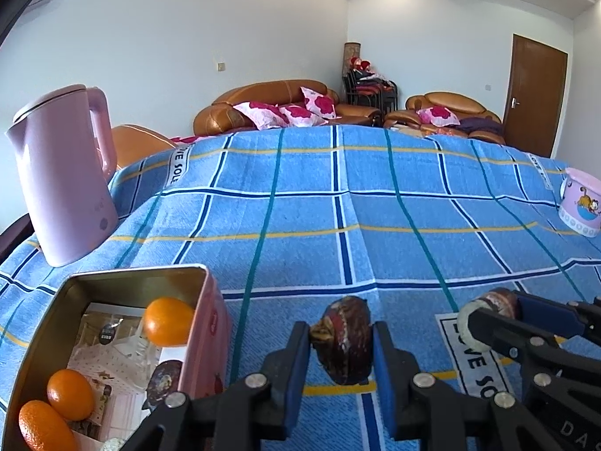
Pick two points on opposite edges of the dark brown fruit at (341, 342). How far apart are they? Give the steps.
True size ≈ 4.0 cm
Edge pixels: (341, 298), (341, 385)
Size in pixels = 385 - 298 = 87 px
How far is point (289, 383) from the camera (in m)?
0.078
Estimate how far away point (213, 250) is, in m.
0.234
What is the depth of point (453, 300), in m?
0.194
